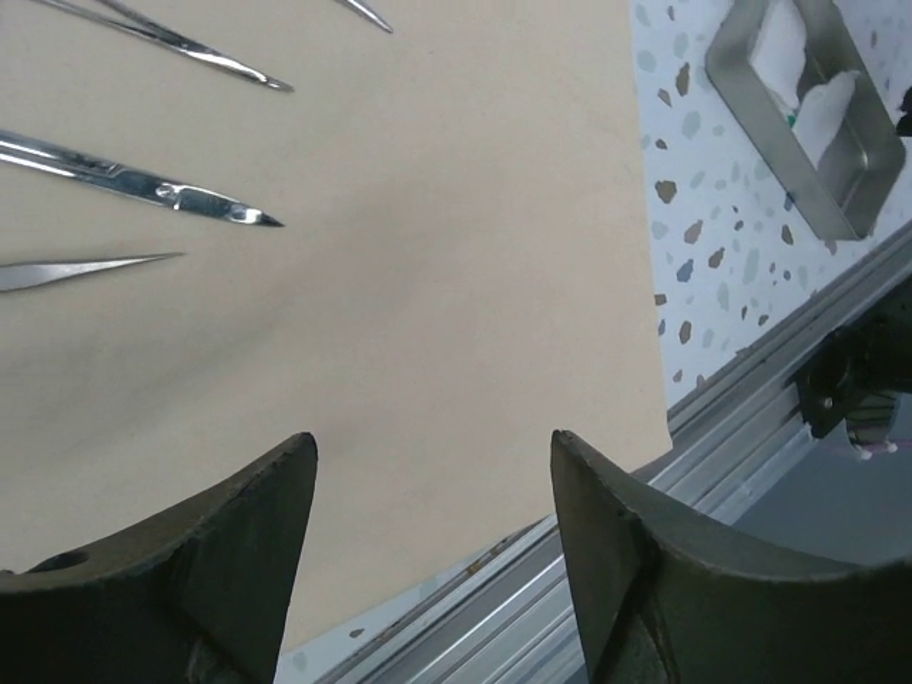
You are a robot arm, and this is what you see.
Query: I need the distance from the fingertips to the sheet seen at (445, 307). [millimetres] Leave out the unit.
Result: 146
